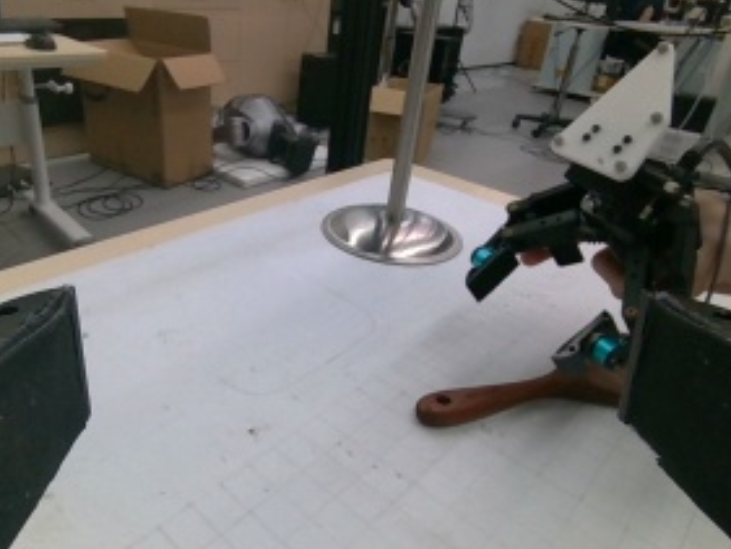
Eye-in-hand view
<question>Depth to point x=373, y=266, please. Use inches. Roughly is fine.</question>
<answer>Roughly 21 inches</answer>
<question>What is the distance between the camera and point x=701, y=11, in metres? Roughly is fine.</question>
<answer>Roughly 3.67 metres</answer>
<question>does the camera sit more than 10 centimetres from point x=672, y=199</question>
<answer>Yes</answer>
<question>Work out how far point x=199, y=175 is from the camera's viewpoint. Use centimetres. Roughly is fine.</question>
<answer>Roughly 234 centimetres</answer>
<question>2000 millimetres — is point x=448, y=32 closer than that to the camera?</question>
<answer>No</answer>
